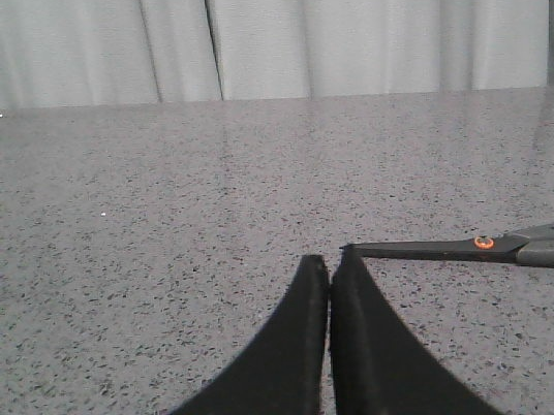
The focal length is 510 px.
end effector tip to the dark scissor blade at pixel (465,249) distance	7in
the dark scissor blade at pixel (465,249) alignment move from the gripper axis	3in to the right, 3in down
